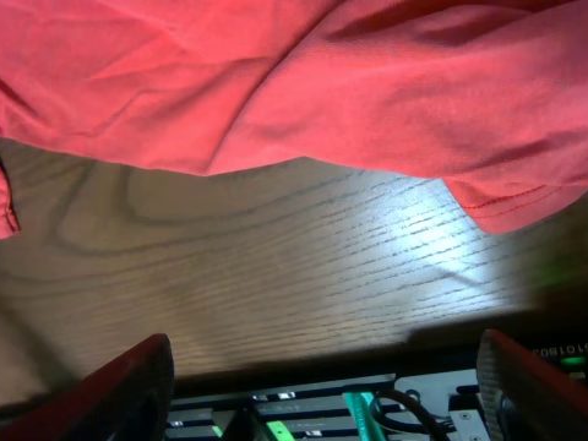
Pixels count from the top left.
Question: How far is the red cloth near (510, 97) laterally from where the fingertips are?
Answer: 3.2 in right

Question: What's the vertical misalignment between the gripper heading and the red cloth, seen in the wrist cam?
Answer: 1.9 in up

Question: Project the fingertip-to-red cloth vector onto the approach axis: how long is it?
Answer: about 4.2 in

